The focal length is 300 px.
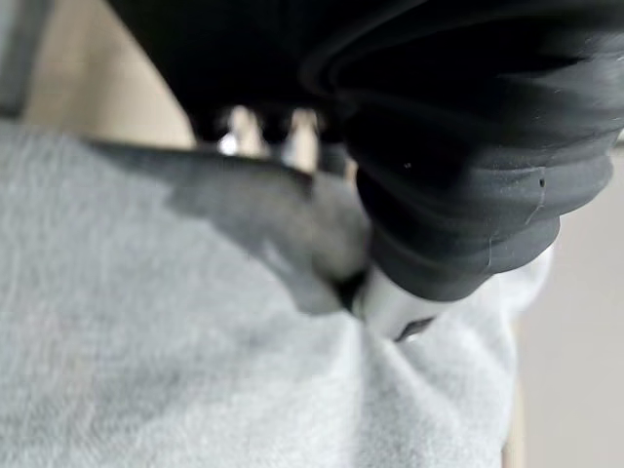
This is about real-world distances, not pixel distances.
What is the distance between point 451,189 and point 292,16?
0.048 meters

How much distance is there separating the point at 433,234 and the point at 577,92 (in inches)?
1.27

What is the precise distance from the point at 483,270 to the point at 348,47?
5.5 centimetres

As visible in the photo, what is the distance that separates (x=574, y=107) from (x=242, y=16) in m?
0.076

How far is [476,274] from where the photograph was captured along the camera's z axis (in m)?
0.070

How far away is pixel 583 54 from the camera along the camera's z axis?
0.144 feet

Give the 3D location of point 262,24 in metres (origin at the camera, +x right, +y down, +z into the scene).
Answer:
(-0.014, -0.056, 0.076)

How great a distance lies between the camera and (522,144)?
52 mm

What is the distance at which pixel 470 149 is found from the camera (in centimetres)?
5.6

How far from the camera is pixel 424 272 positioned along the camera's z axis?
76mm

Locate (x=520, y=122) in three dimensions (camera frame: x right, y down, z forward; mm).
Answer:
(32, -21, 49)

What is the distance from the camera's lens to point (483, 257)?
0.067 m

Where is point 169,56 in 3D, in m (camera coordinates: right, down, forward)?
(-0.047, -0.062, 0.097)

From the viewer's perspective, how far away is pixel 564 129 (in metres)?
0.049

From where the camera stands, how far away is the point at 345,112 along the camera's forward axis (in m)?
0.077

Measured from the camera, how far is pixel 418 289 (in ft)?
0.267

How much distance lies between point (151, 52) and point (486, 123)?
10.2cm
